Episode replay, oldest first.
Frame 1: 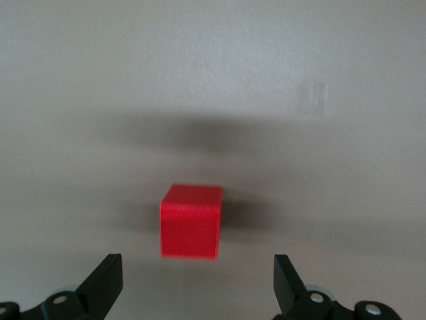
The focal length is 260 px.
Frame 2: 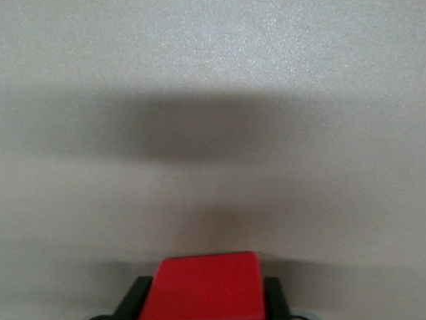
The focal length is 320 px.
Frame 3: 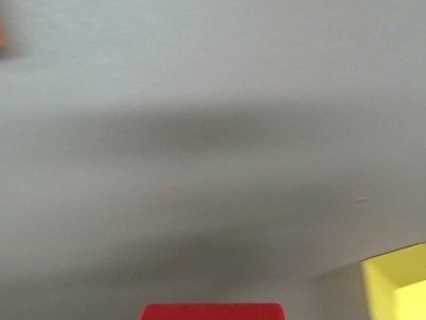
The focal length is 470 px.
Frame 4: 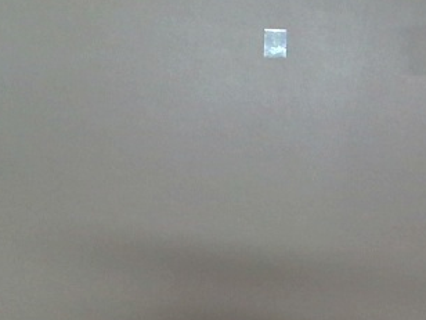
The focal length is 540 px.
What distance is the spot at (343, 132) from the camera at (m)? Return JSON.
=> {"value_m": 0.577}
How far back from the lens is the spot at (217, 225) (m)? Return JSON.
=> {"value_m": 0.600}
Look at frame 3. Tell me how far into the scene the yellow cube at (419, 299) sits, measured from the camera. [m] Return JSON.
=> {"value_m": 0.291}
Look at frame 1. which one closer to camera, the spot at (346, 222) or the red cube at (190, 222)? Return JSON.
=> {"value": "red cube at (190, 222)"}
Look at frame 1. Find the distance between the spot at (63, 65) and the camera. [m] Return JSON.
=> {"value_m": 0.230}
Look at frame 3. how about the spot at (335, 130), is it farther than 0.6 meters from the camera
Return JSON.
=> {"value": false}
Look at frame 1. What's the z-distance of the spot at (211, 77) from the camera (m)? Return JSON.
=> {"value_m": 0.227}
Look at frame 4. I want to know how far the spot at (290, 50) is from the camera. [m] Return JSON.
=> {"value_m": 0.581}
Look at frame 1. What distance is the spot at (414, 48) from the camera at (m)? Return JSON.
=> {"value_m": 0.213}
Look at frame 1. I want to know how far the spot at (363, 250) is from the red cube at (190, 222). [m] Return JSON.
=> {"value_m": 0.185}
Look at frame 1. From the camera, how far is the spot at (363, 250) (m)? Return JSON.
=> {"value_m": 0.264}
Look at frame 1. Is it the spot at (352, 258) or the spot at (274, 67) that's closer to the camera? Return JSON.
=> {"value": "spot at (274, 67)"}
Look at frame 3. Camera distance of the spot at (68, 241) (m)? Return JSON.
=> {"value_m": 0.306}
